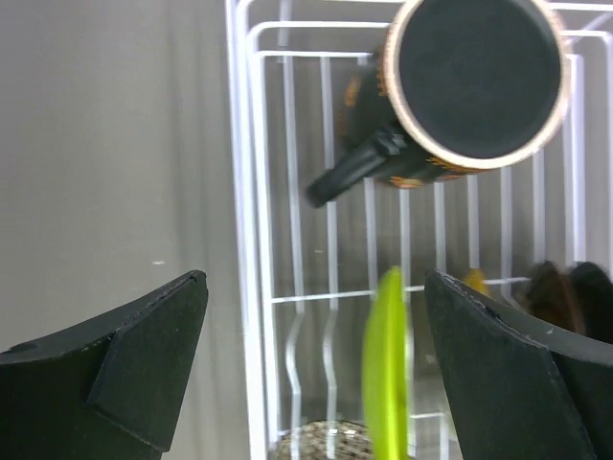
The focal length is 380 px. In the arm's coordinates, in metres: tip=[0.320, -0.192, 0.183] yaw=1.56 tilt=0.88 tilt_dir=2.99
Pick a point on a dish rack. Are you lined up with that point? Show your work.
Dish rack: pixel (311, 264)
Where the gripper would land if lowered straight down: (282, 253)
Error right in the image ≈ 0.024 m
Error up in the image ≈ -0.009 m
Image right, in the arm's axes = (cos(yaw), sin(yaw)) = (cos(1.56), sin(1.56)) = (0.011, 1.000)
Image up, in the arm's axes = (-sin(yaw), cos(yaw)) = (-1.000, 0.011)
Move = error right × image right + error up × image up = 0.024 × (0.011, 1.000) + (-0.009) × (-1.000, 0.011) = (0.009, 0.024) m
Target = tip + move = (0.320, -0.192) + (0.009, 0.024) = (0.329, -0.168) m
Length of the move = √(0.009² + 0.024²) = 0.026 m
Lined up (within 0.02 m)? 0.026 ≥ 0.02, so no
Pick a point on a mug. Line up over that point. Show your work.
Mug: pixel (463, 91)
Where the gripper would land if lowered straight down: (282, 253)
Error right in the image ≈ 0.083 m
Error up in the image ≈ 0.091 m
Image right, in the arm's axes = (cos(yaw), sin(yaw)) = (cos(1.56), sin(1.56)) = (0.011, 1.000)
Image up, in the arm's axes = (-sin(yaw), cos(yaw)) = (-1.000, 0.011)
Move = error right × image right + error up × image up = 0.083 × (0.011, 1.000) + 0.091 × (-1.000, 0.011) = (-0.090, 0.084) m
Target = tip + move = (0.320, -0.192) + (-0.090, 0.084) = (0.230, -0.108) m
Length of the move = √((-0.090)² + 0.084²) = 0.123 m
Lined up already (within 0.02 m)? 0.123 ≥ 0.02, so no
